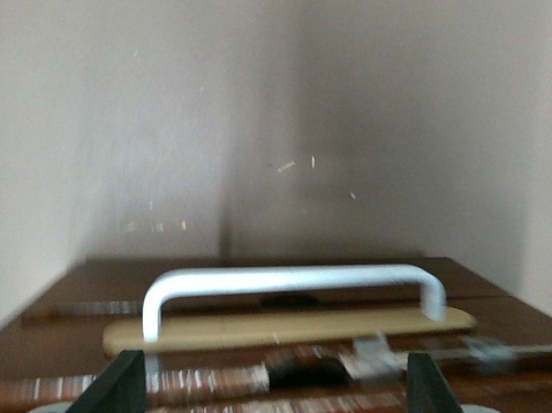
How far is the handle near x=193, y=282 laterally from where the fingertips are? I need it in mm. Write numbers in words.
fifty millimetres to the left
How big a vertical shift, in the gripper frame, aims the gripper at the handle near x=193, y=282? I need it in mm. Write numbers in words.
nine millimetres up
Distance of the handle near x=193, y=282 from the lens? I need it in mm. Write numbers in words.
two hundred thirty-seven millimetres
